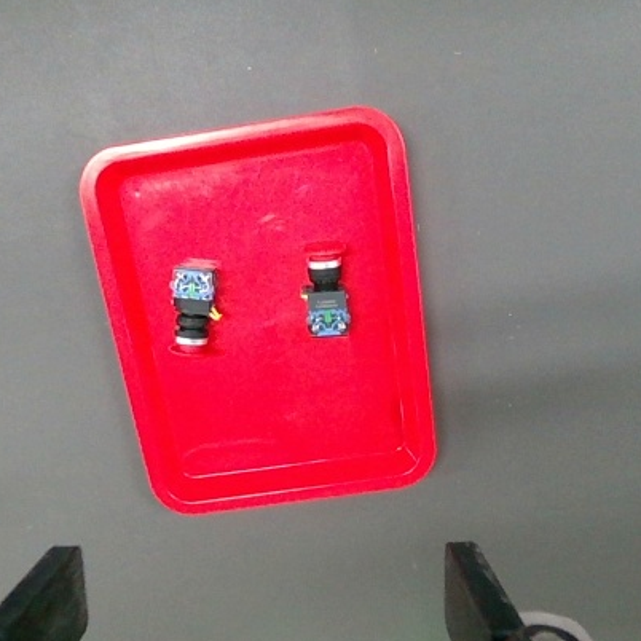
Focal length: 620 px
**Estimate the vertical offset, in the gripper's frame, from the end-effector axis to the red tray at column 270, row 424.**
43 millimeters down

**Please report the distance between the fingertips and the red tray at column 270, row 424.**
418 millimeters

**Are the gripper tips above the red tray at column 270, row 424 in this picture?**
no

